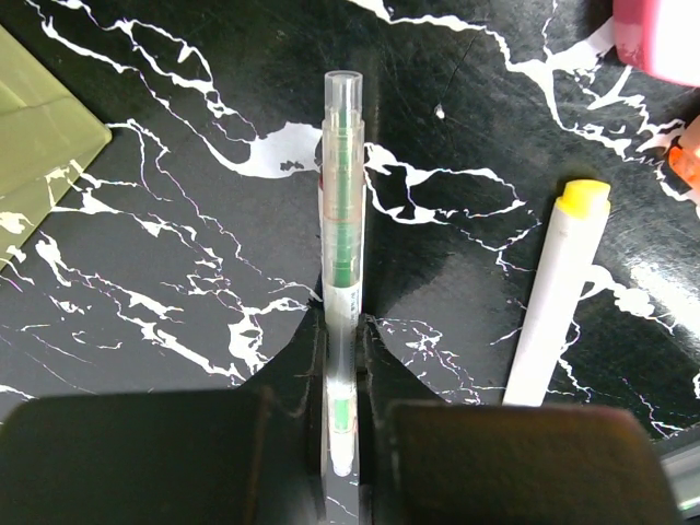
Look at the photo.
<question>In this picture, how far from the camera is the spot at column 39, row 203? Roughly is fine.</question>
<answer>144 mm</answer>
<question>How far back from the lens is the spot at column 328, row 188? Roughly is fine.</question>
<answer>113 mm</answer>
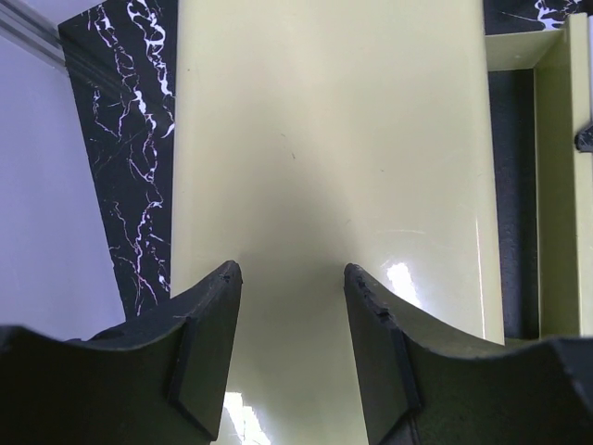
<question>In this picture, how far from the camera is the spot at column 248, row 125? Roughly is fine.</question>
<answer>164 mm</answer>
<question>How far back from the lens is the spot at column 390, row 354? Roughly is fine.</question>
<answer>82 mm</answer>
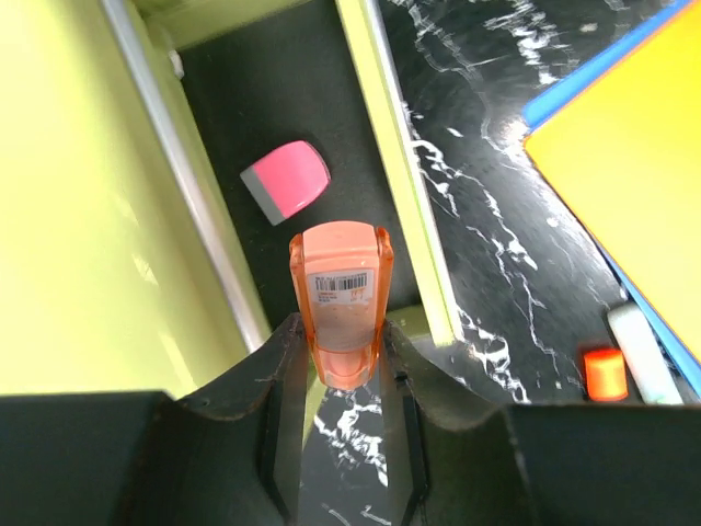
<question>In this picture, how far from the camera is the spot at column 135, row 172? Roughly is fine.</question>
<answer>168 mm</answer>
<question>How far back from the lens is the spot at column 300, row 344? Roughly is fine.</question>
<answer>115 mm</answer>
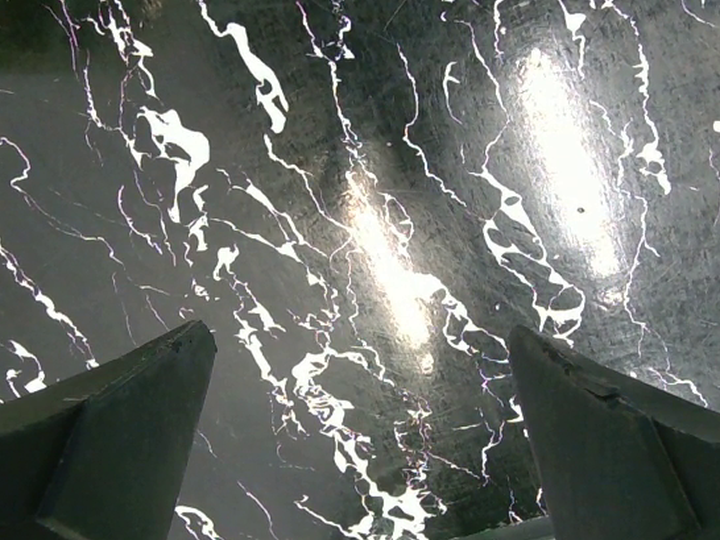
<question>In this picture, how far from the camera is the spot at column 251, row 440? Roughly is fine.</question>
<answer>319 mm</answer>
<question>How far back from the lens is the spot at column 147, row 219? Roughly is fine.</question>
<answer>274 mm</answer>
